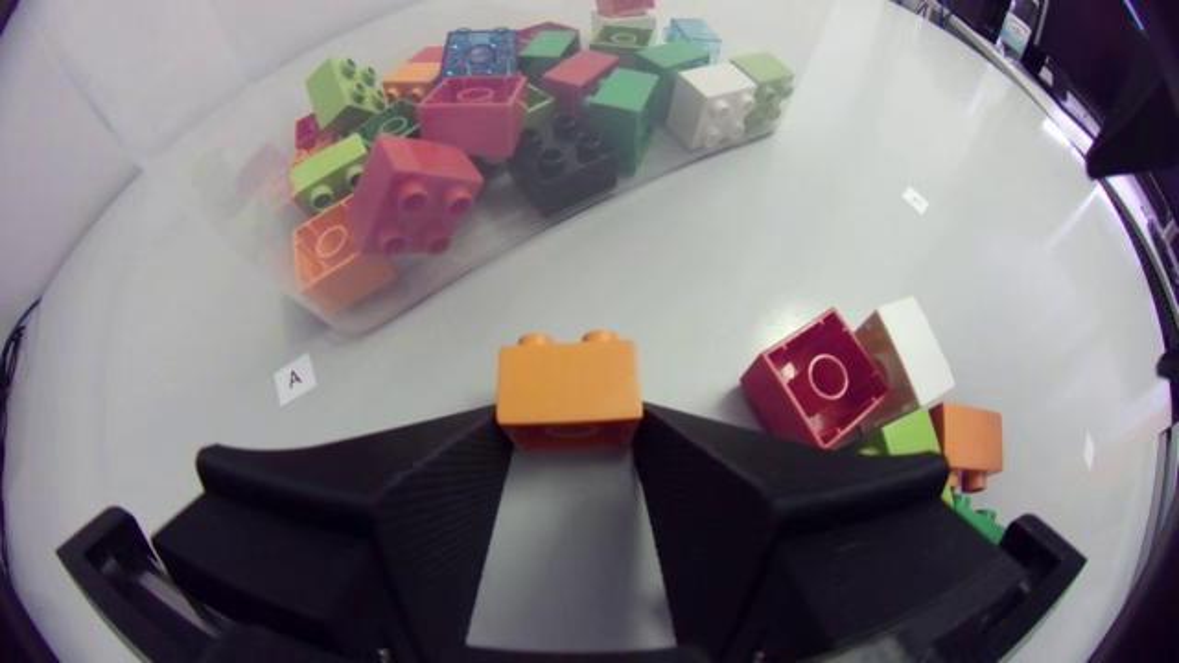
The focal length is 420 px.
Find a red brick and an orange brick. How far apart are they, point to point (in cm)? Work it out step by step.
Red brick: pixel (822, 376), depth ≈ 10.1 cm
Orange brick: pixel (573, 383), depth ≈ 9.3 cm
Difference across the image ≈ 7.0 cm
Depth difference = 10.1 - 9.3 = 0.8 cm
Total distance = √(difference across the image² + depth difference²) = √(7.0² + 0.8²) = 7.0 cm
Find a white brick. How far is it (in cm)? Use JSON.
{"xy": [907, 350], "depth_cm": 8.8}
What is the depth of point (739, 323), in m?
0.131
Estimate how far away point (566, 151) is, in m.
0.122
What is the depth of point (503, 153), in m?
0.109
